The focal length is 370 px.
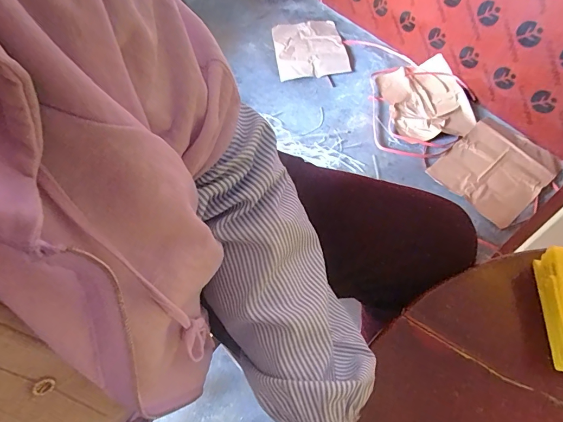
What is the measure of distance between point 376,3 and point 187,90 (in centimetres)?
146.9

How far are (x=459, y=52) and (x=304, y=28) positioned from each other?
2.099 feet

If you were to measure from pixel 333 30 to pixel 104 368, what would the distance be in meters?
1.599

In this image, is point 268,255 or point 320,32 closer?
point 268,255

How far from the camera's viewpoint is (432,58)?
1.354m

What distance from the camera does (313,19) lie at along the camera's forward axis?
5.337 feet

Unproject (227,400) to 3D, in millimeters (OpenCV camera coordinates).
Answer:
(-117, 411, 807)

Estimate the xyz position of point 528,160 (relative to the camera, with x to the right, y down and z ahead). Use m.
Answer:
(0.750, -0.154, 1.130)

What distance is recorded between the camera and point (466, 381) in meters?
0.363

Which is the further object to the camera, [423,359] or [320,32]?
[320,32]

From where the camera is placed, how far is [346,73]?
53.96 inches

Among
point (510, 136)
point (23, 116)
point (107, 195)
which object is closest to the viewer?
point (23, 116)

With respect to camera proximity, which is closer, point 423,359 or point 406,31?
point 423,359

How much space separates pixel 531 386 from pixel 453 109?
1.101m

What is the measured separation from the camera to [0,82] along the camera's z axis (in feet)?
0.446

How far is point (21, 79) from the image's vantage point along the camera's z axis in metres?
0.136

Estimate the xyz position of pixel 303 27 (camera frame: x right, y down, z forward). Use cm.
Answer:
(9.3, -77.5, 157.1)

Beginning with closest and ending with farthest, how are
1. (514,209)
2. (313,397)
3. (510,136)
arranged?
(313,397) < (514,209) < (510,136)

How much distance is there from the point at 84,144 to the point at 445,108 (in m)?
1.333

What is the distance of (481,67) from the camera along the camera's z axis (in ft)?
4.029

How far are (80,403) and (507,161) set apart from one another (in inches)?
49.72

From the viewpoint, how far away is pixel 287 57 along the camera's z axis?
1448mm

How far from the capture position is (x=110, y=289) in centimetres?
18.3
